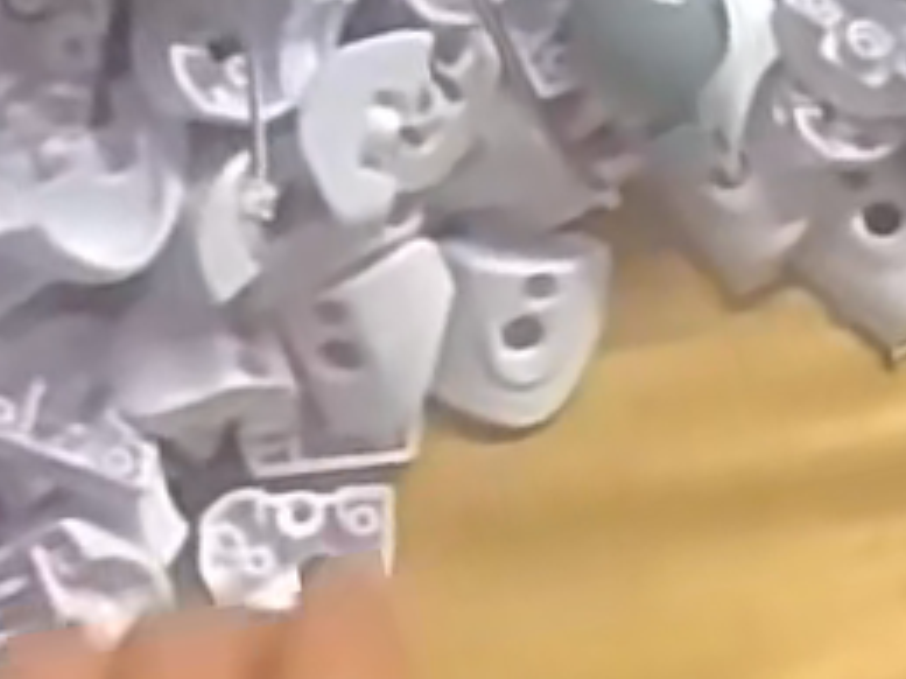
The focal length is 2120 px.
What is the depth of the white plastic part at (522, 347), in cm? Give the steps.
Opposite edges: (517, 238), (517, 436)
Real span ~ 3.5 cm
Span in the image = 436 - 238 = 198 px
Distance = focal length * real span / span in the image = 2120 * 3.5 / 198 = 37.5 cm
